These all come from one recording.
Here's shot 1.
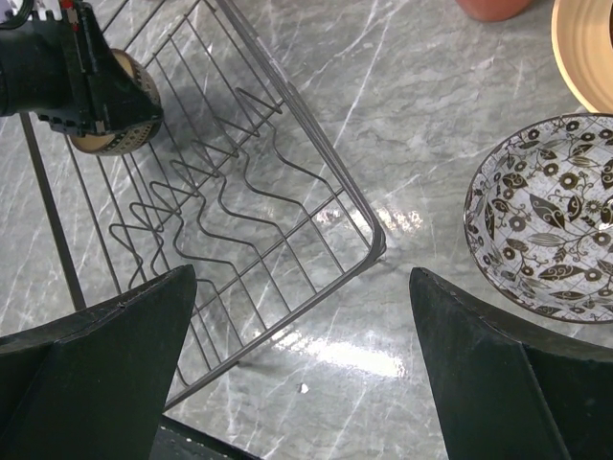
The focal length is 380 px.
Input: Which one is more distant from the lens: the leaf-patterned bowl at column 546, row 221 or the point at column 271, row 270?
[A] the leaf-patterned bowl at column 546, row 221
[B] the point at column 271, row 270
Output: [B] the point at column 271, row 270
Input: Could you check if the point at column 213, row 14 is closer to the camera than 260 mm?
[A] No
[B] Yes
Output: [A] No
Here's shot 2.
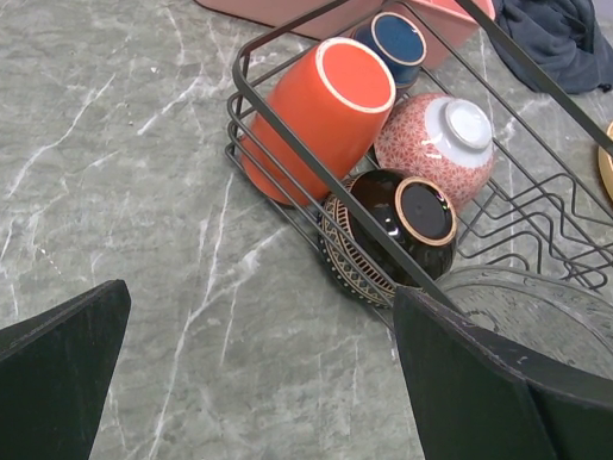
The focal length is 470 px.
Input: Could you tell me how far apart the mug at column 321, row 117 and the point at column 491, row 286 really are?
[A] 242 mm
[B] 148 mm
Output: [B] 148 mm
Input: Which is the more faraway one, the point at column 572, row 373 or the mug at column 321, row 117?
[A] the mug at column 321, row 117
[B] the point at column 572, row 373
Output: [A] the mug at column 321, row 117
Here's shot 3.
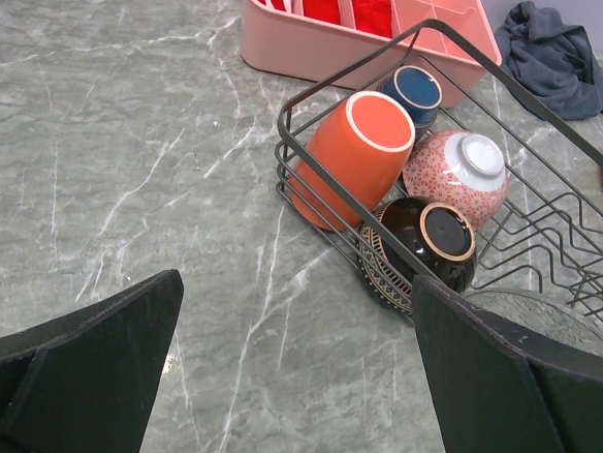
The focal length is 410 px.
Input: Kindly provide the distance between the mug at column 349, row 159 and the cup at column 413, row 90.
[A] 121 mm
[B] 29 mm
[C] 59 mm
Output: [A] 121 mm
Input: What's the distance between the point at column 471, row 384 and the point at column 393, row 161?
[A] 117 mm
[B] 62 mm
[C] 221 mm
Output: [C] 221 mm
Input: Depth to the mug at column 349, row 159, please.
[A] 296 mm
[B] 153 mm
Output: [A] 296 mm
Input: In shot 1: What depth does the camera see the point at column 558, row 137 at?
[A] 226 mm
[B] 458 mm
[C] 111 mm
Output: [A] 226 mm
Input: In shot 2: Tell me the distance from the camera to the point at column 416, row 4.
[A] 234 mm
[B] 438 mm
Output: [B] 438 mm
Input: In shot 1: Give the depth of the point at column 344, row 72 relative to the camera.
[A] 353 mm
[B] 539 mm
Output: [A] 353 mm
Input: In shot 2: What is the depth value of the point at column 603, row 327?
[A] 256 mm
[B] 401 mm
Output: [A] 256 mm
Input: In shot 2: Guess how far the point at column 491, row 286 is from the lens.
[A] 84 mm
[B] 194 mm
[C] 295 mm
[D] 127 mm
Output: [C] 295 mm
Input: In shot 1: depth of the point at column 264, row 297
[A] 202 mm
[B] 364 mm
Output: [B] 364 mm
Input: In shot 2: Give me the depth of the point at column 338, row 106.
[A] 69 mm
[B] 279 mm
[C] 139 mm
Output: [B] 279 mm
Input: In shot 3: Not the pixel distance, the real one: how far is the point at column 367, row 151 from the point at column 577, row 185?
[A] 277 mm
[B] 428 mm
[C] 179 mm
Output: [B] 428 mm
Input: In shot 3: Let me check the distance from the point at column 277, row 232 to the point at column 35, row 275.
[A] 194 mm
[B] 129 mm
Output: [A] 194 mm
